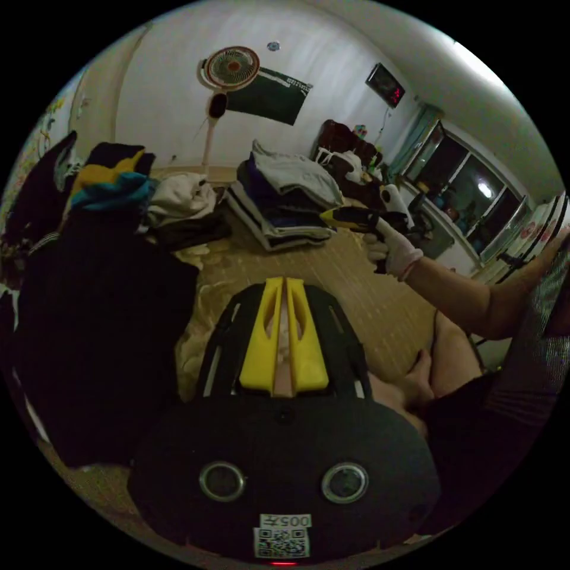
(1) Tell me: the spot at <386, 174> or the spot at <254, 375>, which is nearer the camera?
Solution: the spot at <254, 375>
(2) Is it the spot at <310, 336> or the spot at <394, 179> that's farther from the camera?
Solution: the spot at <394, 179>
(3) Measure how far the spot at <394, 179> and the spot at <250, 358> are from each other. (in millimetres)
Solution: about 4579 millimetres
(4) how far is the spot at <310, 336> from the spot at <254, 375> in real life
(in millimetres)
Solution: about 33 millimetres
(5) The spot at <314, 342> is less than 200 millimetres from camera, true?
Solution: yep
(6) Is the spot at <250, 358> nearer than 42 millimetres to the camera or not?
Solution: nope
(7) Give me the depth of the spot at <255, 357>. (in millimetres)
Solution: about 71 millimetres
